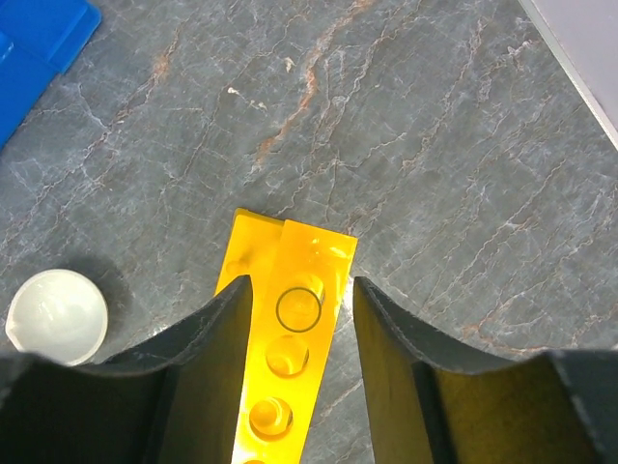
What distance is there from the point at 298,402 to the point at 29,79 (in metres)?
0.272

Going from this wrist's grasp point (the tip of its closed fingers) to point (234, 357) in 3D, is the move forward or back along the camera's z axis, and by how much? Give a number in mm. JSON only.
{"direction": "back", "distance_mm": 37}

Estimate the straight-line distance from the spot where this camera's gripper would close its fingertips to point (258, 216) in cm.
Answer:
13.2

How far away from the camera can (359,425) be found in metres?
0.277

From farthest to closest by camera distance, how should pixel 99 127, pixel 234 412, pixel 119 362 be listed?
pixel 99 127 → pixel 234 412 → pixel 119 362

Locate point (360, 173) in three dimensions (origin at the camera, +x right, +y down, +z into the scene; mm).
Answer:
(40, -45, 286)

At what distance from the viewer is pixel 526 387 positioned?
0.040 metres

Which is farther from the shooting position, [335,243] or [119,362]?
[335,243]

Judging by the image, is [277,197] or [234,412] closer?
[234,412]

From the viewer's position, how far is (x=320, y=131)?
0.285 metres

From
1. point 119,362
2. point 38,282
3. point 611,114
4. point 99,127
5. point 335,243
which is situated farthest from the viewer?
point 611,114

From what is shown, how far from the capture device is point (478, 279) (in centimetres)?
28.6

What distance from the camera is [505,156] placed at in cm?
29.2

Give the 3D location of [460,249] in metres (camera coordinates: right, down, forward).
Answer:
(0.117, 0.013, 0.287)

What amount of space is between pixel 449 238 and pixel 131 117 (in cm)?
25.5

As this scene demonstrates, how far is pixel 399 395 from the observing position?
0.261 ft

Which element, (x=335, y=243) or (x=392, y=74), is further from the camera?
(x=392, y=74)

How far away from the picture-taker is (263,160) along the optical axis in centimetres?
28.2

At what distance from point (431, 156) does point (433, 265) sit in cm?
8.3

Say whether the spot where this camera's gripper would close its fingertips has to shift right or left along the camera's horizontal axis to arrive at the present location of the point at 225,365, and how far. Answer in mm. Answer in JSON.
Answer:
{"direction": "left", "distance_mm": 20}

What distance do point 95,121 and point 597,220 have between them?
392 millimetres

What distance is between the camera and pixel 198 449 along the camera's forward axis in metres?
0.076

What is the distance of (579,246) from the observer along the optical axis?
292 mm

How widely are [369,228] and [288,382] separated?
0.447ft

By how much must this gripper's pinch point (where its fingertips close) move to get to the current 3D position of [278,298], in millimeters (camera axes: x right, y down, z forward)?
(-12, 12, 39)

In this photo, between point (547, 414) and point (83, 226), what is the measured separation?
302 mm

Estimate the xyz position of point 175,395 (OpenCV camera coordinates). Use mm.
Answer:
(-22, 27, 62)
